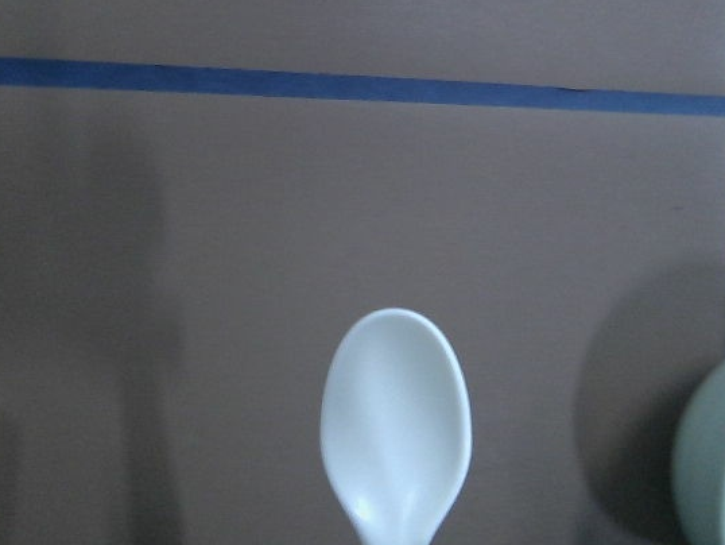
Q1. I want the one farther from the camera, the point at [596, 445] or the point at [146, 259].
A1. The point at [596, 445]

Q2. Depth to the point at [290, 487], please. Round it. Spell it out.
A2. Ten inches

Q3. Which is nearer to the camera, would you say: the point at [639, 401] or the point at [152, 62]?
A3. The point at [152, 62]

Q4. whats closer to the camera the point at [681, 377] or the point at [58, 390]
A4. The point at [58, 390]

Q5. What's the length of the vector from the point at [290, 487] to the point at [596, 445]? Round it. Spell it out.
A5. Six inches

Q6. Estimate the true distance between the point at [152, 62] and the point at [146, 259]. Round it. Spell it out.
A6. Three inches

